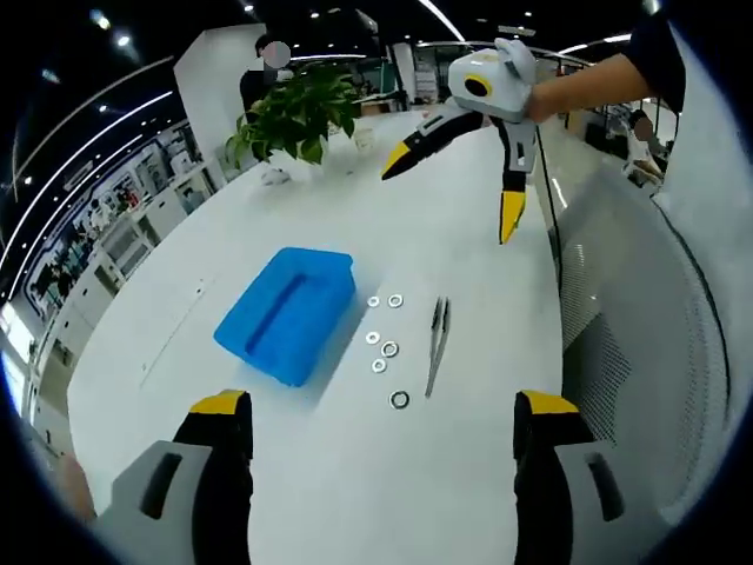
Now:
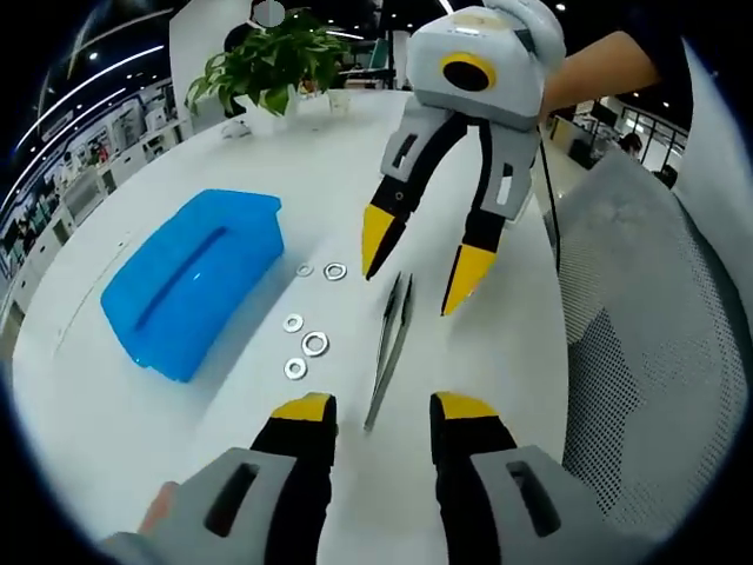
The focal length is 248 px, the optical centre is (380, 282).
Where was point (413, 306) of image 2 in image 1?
[450, 318]
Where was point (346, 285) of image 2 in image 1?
[404, 309]
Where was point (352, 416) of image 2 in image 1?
[418, 390]
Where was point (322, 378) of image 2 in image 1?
[397, 369]
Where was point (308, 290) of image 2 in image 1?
[379, 315]
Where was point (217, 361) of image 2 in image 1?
[322, 369]
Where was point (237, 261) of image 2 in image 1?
[330, 302]
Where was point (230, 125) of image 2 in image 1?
[268, 172]
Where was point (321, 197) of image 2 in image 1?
[373, 242]
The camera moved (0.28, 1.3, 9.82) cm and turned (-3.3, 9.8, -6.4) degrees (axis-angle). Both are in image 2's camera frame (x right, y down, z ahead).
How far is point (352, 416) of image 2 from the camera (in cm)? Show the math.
Same point in image 1: (418, 390)
Lens distortion: too large to triangulate
Estimated depth: about 13.1 cm
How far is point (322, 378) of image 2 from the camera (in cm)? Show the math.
Same point in image 1: (397, 369)
Lens distortion: small
Corrected for the turn = (397, 369) rotated by (3.3, -9.8, 6.4) degrees = (346, 353)
Disparity in y = 353 - 378 = -25 px
Pixels from centre = 353 - 282 = 71 px
Depth = (focal length * move down - pixels from centre * move ahead) / disparity = (248 * 1.3 - 71 * 9.82) / (-25) = (322.4 - 697.22) / (-25) = -374.82 / (-25) = 15.0 cm
